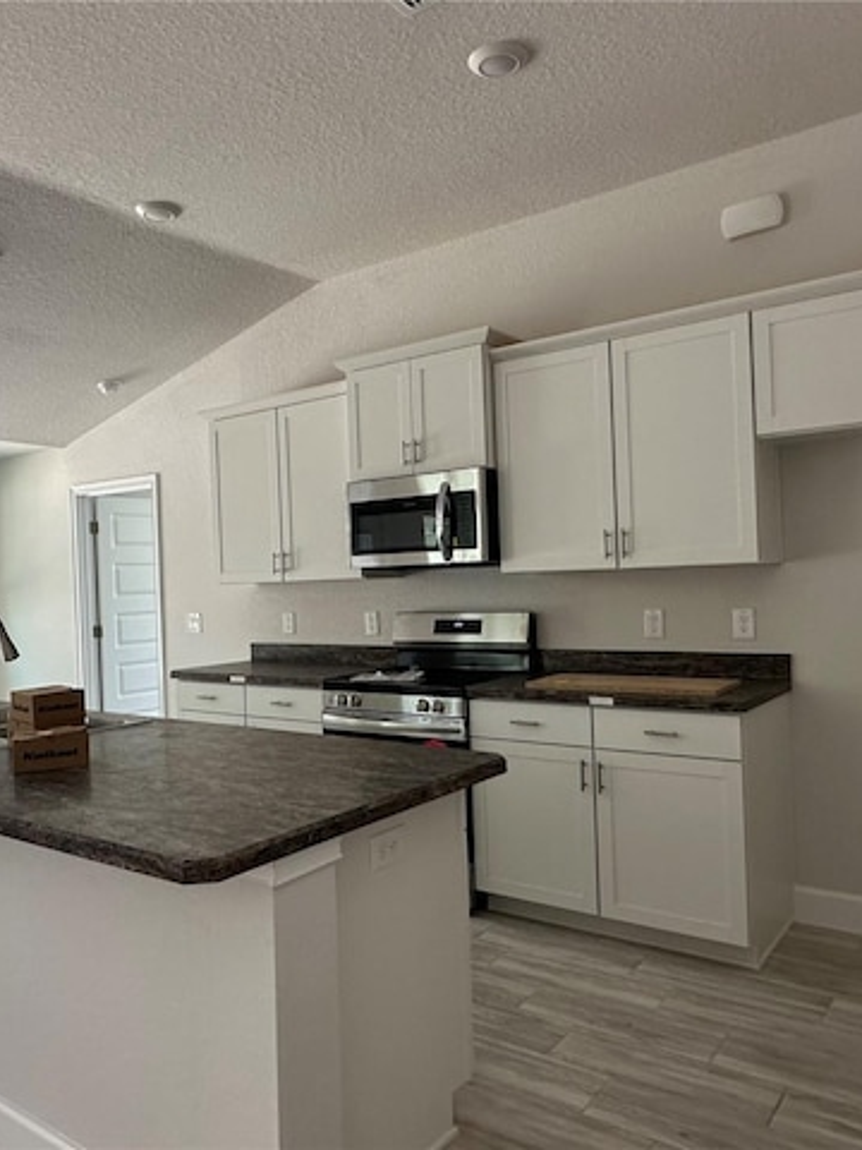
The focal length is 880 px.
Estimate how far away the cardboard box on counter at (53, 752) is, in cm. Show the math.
Edges: (9, 754), (89, 747)
Physical size ≈ 19.1 cm
Apparent size = √((89 − 9)² + (754 − 747)²) = 80 px
Depth = focal length × physical size / apparent size = 880 × 19.1 / 80 = 210.1 cm
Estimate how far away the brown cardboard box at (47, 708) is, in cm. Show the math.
Edges: (8, 712), (85, 704)
Physical size ≈ 19.2 cm
Apparent size = √((85 − 8)² + (712 − 704)²) = 77 px
Depth = focal length × physical size / apparent size = 880 × 19.2 / 77 = 219.4 cm
